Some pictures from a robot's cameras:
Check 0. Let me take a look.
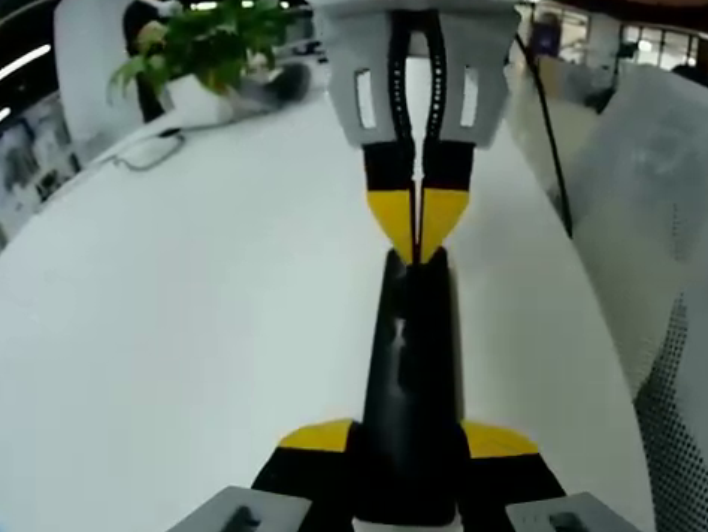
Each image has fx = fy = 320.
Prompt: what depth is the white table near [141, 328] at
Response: roughly 7.4 inches

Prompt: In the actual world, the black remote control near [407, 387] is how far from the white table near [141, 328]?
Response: roughly 7.4 inches

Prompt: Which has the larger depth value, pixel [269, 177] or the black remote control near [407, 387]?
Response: pixel [269, 177]

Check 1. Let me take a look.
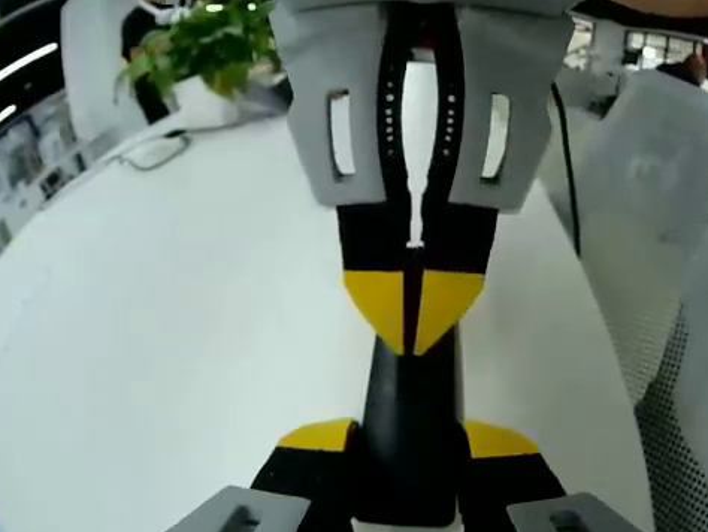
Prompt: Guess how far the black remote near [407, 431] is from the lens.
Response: roughly 4.2 inches

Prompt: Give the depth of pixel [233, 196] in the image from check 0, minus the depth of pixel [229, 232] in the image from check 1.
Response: 1.8 inches

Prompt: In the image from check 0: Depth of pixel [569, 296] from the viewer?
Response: roughly 6.2 inches

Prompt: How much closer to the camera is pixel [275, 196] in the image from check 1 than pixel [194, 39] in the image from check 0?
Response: 4.4 inches

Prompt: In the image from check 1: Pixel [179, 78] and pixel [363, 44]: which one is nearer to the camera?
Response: pixel [363, 44]

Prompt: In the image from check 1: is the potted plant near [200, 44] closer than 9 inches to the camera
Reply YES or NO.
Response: NO

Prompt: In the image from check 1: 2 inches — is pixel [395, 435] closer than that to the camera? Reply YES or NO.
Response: NO

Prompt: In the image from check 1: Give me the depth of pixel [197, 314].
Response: roughly 7.6 inches

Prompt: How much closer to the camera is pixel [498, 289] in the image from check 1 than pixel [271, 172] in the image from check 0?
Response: 6.4 inches

